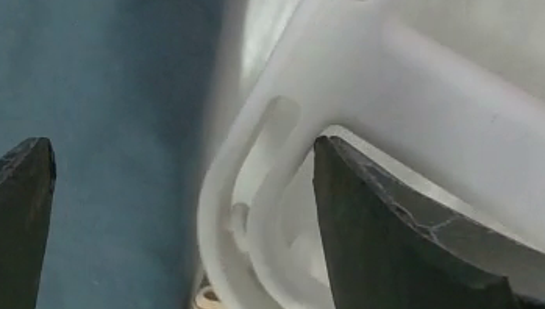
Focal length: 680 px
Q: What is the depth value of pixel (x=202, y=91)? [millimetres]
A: 190 mm
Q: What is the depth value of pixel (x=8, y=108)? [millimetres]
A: 198 mm
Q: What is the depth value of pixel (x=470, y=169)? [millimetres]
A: 171 mm
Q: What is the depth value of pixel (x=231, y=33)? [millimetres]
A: 201 mm
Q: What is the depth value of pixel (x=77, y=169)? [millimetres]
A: 194 mm
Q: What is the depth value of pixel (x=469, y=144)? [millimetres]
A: 170 mm
